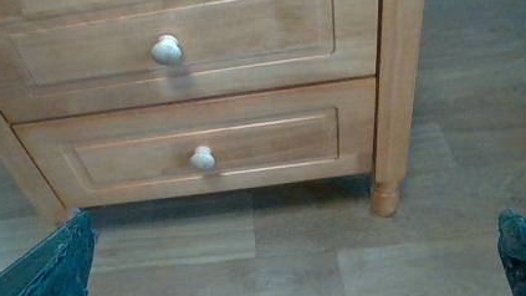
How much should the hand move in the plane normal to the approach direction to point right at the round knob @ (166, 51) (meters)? It's 0.078m left and 0.097m down in the gripper's frame.
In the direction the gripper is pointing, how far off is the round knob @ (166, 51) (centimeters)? That'd be 32.1cm.
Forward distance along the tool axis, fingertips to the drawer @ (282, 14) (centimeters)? 33.6cm ahead.
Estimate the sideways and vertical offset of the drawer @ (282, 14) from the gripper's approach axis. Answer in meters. The in-plane displacement from the gripper axis to the drawer @ (282, 14) amounts to 0.022m right and 0.069m down.
